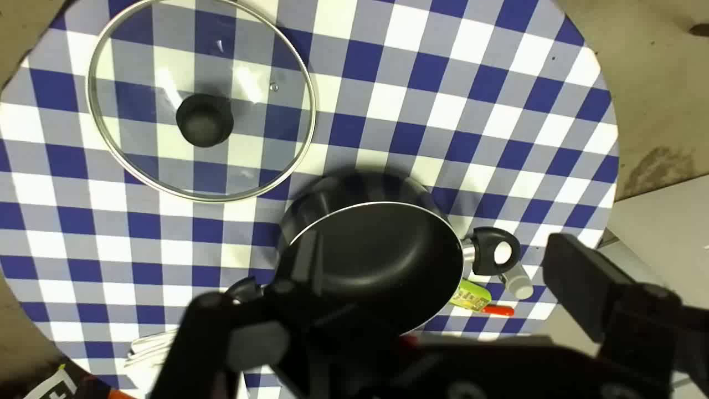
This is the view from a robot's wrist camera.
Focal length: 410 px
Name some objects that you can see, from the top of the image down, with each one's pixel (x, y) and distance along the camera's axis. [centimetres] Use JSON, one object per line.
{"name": "glass pot lid", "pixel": [208, 101], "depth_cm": 42.0}
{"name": "white bottle", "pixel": [515, 280], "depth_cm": 62.9}
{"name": "white cloth", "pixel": [143, 365], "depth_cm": 68.4}

